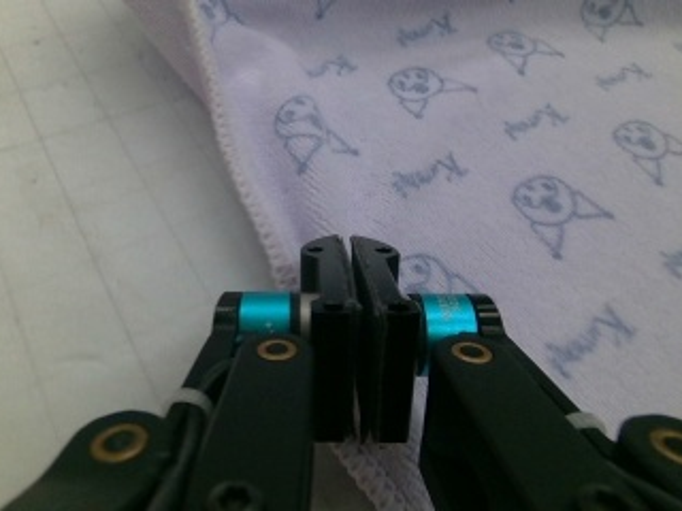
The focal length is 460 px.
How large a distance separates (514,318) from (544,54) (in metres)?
0.130

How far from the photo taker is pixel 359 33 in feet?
0.562

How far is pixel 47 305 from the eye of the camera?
102 mm

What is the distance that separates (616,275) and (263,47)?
124 millimetres

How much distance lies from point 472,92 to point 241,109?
0.281 feet

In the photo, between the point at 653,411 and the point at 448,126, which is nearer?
the point at 653,411

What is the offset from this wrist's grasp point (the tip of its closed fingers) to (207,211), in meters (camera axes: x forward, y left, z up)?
(0.011, 0.036, 0.019)

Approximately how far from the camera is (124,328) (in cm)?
10.3

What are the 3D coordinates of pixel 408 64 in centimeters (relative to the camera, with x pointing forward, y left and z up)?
(17.0, -2.4, 6.9)

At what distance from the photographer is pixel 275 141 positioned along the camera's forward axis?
0.413 feet

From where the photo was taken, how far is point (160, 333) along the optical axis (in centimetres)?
10.4

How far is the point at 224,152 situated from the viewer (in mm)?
111

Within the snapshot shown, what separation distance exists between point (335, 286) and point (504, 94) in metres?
0.126

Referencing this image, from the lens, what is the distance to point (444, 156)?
14.3 cm

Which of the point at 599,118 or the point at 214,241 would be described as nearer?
the point at 214,241

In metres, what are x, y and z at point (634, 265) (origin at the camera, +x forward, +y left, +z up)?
(0.128, -0.077, -0.003)

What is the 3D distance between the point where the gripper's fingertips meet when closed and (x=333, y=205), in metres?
0.020

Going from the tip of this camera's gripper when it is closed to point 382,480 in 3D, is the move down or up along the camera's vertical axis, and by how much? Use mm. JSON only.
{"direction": "down", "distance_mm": 32}

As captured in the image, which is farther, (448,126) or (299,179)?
(448,126)

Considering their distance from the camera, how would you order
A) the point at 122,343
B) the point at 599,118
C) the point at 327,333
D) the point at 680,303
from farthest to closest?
the point at 599,118, the point at 680,303, the point at 122,343, the point at 327,333

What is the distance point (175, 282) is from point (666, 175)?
0.518ft

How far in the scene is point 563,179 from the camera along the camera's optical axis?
148 mm

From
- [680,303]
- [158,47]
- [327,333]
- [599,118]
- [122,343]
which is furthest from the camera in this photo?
[599,118]

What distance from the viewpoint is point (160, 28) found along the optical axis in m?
0.138

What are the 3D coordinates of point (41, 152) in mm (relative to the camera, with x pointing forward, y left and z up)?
(126, 87, 30)

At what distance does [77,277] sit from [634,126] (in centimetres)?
18.9

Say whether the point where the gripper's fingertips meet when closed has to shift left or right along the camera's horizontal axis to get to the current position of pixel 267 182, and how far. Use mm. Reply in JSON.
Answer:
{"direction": "left", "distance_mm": 18}
